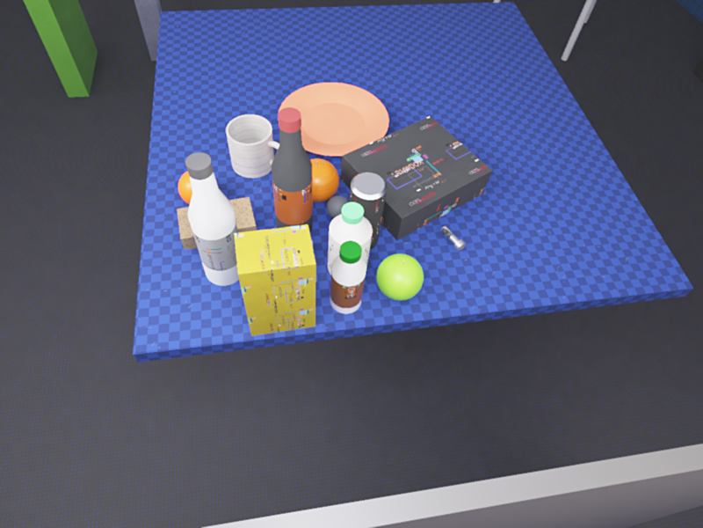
### Find the depth of the plate at (337, 117).
Options: 1020 millimetres | 669 millimetres
1020 millimetres

### the depth at the ball at (336, 205)?
Options: 845 millimetres | 397 millimetres | 1233 millimetres | 580 millimetres
845 millimetres

### Can you tell how far pixel (277, 225) is from the camera?
Options: 842 millimetres | 313 millimetres | 514 millimetres | 1382 millimetres
842 millimetres

